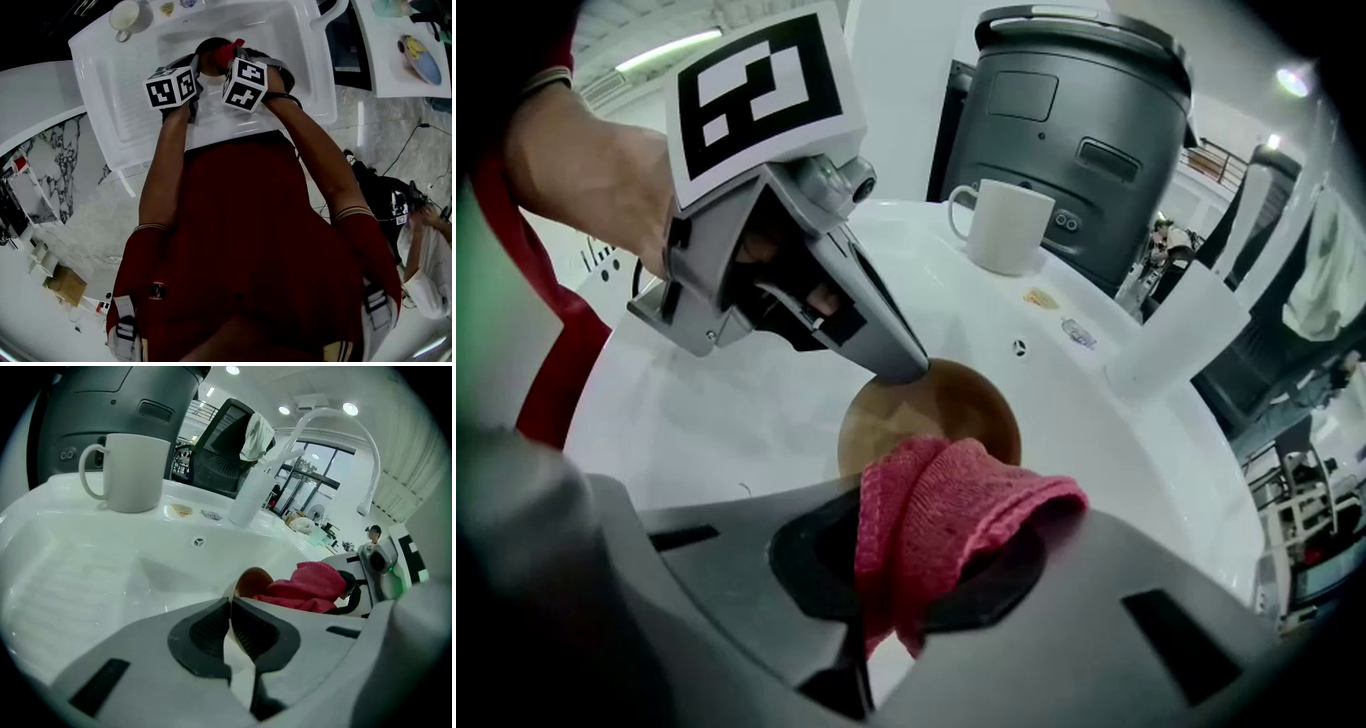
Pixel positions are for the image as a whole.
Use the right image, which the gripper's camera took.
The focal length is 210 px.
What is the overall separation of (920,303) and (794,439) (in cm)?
22.5

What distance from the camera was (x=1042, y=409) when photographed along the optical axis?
0.185 m

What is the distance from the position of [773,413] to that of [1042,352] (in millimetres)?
307

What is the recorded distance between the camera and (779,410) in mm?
237

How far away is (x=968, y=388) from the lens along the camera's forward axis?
14.0 centimetres

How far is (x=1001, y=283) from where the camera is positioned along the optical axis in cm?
22.4

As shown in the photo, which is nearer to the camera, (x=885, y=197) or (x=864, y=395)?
(x=864, y=395)

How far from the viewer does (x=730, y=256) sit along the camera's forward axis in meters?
0.056

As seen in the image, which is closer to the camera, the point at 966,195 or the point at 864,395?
the point at 864,395

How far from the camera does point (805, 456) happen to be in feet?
0.725

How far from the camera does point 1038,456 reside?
0.607 feet

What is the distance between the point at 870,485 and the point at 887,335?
2.66 inches

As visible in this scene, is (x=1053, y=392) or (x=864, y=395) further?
(x=1053, y=392)

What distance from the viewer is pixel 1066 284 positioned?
0.714ft

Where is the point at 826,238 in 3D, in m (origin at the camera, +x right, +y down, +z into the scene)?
(-0.034, -0.049, 0.075)

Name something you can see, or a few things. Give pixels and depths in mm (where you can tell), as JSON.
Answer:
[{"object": "white mug", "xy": [1005, 225], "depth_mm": 194}, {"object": "bunched red cloth", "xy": [938, 519]}, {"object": "brown bowl", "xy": [947, 406], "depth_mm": 146}]

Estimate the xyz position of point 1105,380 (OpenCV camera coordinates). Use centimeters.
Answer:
(16.0, 1.6, 14.3)

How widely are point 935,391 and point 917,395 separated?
13 millimetres
